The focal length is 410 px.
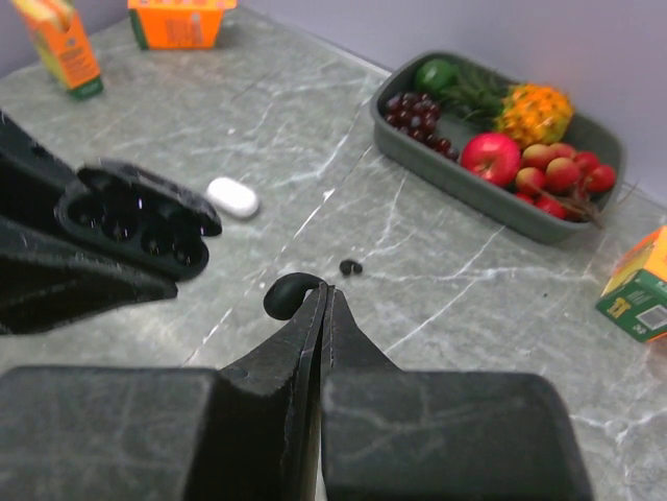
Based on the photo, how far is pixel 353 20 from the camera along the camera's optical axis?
2.381 ft

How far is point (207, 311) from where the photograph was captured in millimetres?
439

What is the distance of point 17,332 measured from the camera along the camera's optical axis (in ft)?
0.650

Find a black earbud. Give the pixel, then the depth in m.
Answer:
(289, 294), 0.146 m

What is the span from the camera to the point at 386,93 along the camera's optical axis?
0.608 m

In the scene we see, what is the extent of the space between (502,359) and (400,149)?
0.301m

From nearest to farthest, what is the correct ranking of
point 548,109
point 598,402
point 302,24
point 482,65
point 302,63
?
1. point 598,402
2. point 548,109
3. point 482,65
4. point 302,63
5. point 302,24

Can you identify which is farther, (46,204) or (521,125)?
(521,125)

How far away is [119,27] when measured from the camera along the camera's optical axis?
700 millimetres

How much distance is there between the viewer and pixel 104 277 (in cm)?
18.5

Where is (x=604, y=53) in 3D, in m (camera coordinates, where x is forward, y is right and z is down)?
(0.567, 0.369, -0.272)

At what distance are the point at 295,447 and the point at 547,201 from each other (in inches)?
21.55

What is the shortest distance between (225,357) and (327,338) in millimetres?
348

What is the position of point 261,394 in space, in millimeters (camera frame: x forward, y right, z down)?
(41, -8, 15)

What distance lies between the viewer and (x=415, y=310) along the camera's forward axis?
0.474 meters

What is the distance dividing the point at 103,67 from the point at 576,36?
70.7cm

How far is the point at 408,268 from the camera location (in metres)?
0.505

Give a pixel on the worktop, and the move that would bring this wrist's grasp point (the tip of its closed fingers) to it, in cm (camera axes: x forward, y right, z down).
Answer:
[469, 281], offset (35.8, 16.4, 2.2)

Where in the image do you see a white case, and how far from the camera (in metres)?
[231,196], 0.503 metres

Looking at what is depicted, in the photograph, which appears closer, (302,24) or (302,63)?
(302,63)
